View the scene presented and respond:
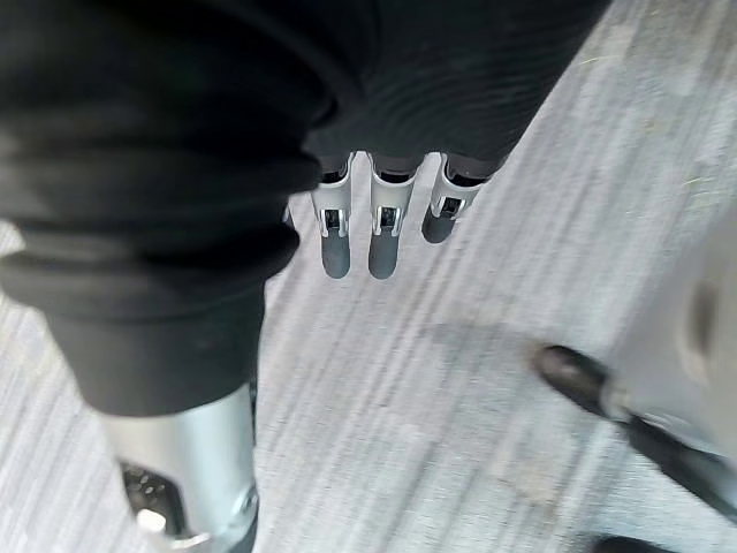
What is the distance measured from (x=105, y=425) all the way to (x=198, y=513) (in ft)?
0.069

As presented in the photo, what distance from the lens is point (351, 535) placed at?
577 mm

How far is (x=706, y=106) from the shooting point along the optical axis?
19.07 inches

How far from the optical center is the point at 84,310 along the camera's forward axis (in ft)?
0.148

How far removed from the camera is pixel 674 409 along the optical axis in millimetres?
189

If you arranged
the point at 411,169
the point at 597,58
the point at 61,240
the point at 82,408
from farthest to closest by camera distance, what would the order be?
the point at 82,408
the point at 597,58
the point at 411,169
the point at 61,240

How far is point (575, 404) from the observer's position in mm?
490

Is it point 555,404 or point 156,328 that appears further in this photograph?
point 555,404

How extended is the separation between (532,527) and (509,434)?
0.124 metres

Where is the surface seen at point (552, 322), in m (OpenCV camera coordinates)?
(0.288, 0.048, 0.517)

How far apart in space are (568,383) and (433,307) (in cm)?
22.0

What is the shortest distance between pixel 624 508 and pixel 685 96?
23.23 inches

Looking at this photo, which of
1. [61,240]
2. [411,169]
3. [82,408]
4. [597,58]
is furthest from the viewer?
[82,408]

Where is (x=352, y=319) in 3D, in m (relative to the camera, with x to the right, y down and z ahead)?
(-0.012, 0.055, 0.640)

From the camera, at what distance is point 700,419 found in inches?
6.59

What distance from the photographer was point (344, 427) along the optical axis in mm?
612

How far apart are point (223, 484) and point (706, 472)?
1.100 ft

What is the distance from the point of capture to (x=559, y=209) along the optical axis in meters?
0.537

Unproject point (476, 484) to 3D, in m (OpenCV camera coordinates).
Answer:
(0.176, 0.293, 0.520)

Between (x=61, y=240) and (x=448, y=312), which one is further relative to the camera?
(x=448, y=312)

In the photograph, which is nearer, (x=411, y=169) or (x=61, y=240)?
(x=61, y=240)

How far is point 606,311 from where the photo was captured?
49.4cm

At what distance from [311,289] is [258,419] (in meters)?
0.278
